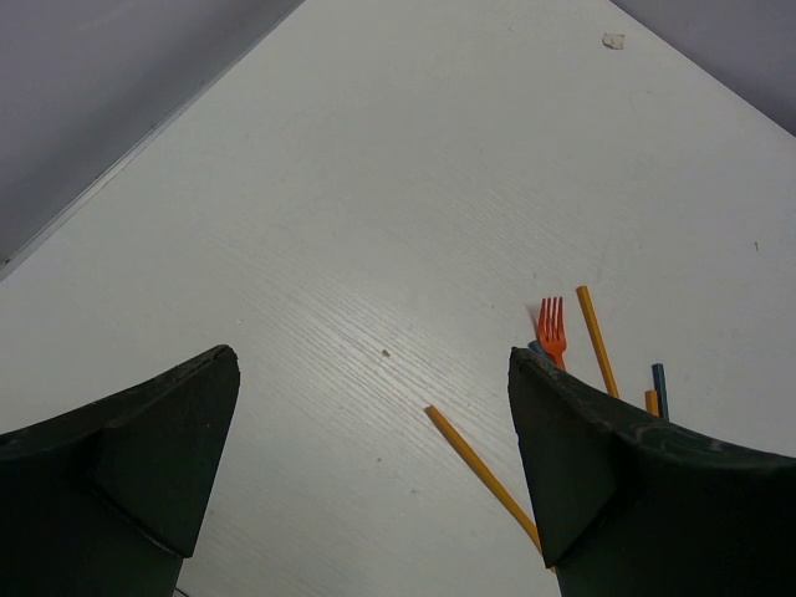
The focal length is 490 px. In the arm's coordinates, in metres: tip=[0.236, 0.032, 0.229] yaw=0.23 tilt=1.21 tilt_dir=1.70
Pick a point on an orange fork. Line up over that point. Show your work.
Orange fork: at (551, 335)
Going straight down, the gripper lands at: (306, 418)
Gap right in the picture ≈ 0.201 m
Gap up in the picture ≈ 0.072 m
Picture right, in the arm's axes = (cos(yaw), sin(yaw)) = (cos(0.23), sin(0.23)) = (0.974, 0.228)
Picture up, in the arm's axes = (-sin(yaw), cos(yaw)) = (-0.228, 0.974)
Move = gap right × picture right + gap up × picture up = 0.201 × (0.974, 0.228) + 0.072 × (-0.228, 0.974) = (0.179, 0.116) m
New position = tip + move = (0.236, 0.032) + (0.179, 0.116) = (0.415, 0.148) m
Distance to move = √(0.179² + 0.116²) = 0.213 m
Already lined up (within 0.02 m)? 0.213 ≥ 0.02, so no
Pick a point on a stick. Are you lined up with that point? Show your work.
Stick: at (587, 307)
Going straight down, the gripper lands at: (306, 418)
Gap right in the picture ≈ 0.239 m
Gap up in the picture ≈ 0.099 m
Picture right, in the arm's axes = (cos(yaw), sin(yaw)) = (cos(0.23), sin(0.23)) = (0.974, 0.228)
Picture up, in the arm's axes = (-sin(yaw), cos(yaw)) = (-0.228, 0.974)
Move = gap right × picture right + gap up × picture up = 0.239 × (0.974, 0.228) + 0.099 × (-0.228, 0.974) = (0.210, 0.151) m
New position = tip + move = (0.236, 0.032) + (0.210, 0.151) = (0.446, 0.183) m
Distance to move = √(0.210² + 0.151²) = 0.259 m
Lined up (within 0.02 m)? 0.259 ≥ 0.02, so no
